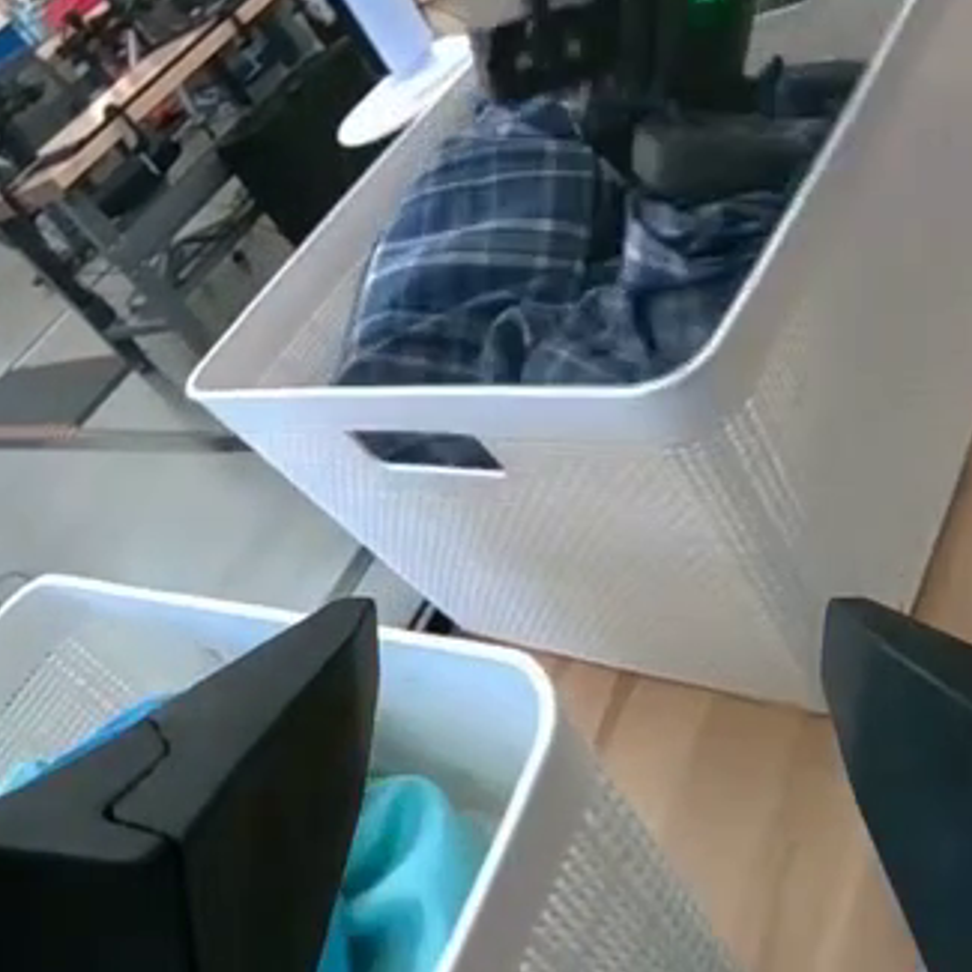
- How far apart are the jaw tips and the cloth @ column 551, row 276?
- Straight-line range from the fingertips to the cloth @ column 551, row 276: 36.0 centimeters.
